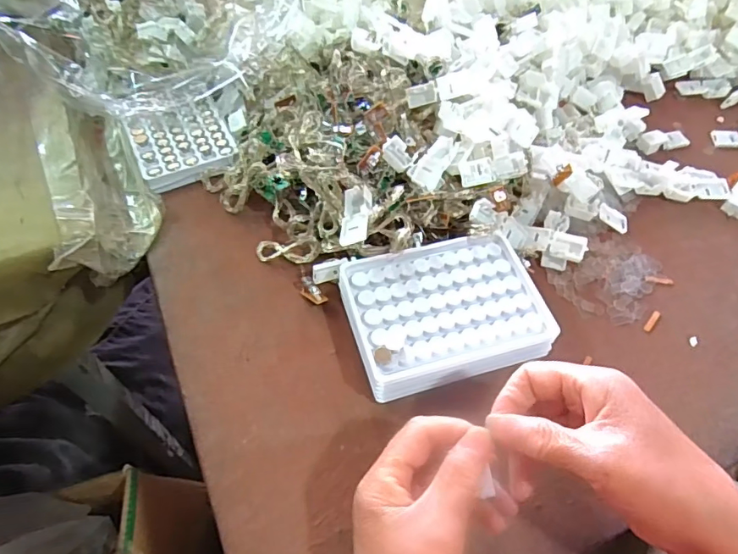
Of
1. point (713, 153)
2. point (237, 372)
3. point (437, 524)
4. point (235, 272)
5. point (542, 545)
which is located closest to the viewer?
point (437, 524)

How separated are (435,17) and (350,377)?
1.176 ft

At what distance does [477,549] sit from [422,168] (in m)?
0.265

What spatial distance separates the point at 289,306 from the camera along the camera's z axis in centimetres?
37.6

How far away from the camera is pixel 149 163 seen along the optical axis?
1.471 feet

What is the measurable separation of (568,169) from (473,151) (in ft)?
0.261

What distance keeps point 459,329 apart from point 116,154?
35.1cm

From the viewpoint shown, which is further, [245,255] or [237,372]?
[245,255]

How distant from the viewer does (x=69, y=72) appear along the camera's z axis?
1.318 ft

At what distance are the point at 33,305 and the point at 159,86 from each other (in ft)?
0.847

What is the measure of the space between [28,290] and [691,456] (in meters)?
0.421

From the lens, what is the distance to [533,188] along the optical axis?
45.3cm

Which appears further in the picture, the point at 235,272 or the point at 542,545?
the point at 235,272

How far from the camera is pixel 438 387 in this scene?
0.338 meters

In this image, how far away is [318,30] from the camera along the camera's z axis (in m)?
0.504

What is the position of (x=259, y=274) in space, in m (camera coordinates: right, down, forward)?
(-0.086, -0.002, 0.392)

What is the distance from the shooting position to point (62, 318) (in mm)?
439

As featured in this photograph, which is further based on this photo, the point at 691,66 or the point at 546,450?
the point at 691,66

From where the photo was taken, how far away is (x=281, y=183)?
1.328 ft

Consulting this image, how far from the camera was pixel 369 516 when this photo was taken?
0.793 feet

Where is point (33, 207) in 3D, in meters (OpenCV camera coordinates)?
(-0.254, -0.053, 0.377)

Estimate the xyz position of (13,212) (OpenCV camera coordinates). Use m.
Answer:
(-0.267, -0.049, 0.374)

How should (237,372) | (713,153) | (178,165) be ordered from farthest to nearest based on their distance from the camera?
(713,153)
(178,165)
(237,372)
